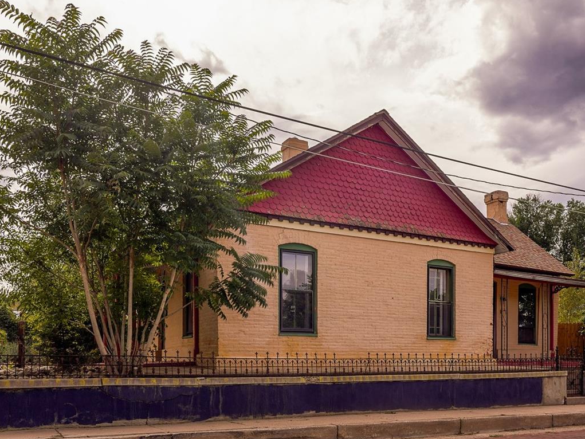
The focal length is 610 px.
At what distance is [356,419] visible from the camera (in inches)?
436

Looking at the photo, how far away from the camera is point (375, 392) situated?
1224 centimetres

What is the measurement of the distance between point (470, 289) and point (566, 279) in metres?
5.20

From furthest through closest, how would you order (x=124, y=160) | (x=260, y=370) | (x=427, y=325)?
(x=427, y=325), (x=260, y=370), (x=124, y=160)

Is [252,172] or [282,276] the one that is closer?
[252,172]

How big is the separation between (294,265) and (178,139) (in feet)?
16.4

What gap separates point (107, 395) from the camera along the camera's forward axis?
958 cm

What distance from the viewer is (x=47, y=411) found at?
30.0ft

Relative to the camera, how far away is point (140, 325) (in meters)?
12.1

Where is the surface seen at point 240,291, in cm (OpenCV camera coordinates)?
(-97, 136, 1145)

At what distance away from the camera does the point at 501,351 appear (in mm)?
19028

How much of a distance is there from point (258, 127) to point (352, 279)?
5.09 metres

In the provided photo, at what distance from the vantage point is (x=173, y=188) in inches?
399

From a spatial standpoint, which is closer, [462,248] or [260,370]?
[260,370]

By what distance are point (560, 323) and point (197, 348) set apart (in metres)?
15.9

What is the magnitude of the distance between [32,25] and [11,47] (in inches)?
26.8

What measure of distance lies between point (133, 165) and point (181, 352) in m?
7.66

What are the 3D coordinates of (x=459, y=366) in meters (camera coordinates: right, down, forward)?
(3.92, 3.44, 14.20)

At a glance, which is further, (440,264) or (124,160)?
(440,264)

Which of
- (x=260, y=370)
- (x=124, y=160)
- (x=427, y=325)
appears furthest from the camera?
(x=427, y=325)

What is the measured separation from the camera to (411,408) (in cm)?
1263

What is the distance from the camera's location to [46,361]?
32.4 ft

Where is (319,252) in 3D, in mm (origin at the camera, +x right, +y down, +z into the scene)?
(640, 781, 14432)
